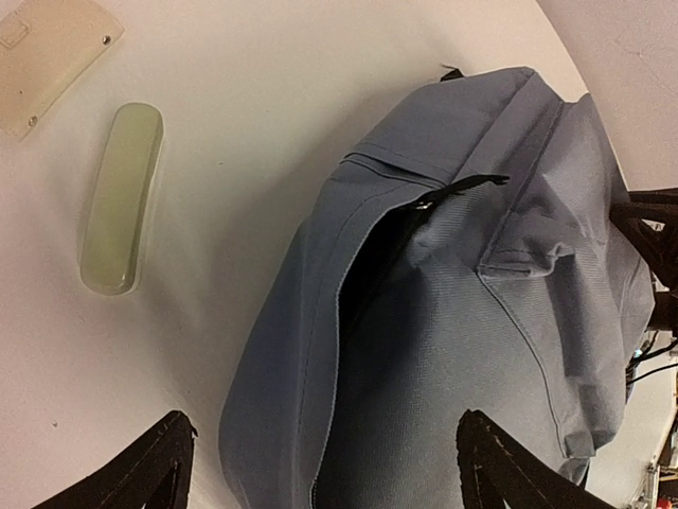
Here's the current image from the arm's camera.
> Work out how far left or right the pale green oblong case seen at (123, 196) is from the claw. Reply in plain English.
My estimate is 105 mm to the left.
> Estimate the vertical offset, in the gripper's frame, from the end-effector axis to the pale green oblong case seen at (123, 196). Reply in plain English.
It's 41 mm up in the gripper's frame.
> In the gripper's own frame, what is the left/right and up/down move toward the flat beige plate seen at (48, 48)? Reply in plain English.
Shift 183 mm to the left and 135 mm up.
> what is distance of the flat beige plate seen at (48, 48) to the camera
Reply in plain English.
It's roughly 158 mm from the lens.
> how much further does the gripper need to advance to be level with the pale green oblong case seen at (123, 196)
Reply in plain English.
93 mm from the fingertips.
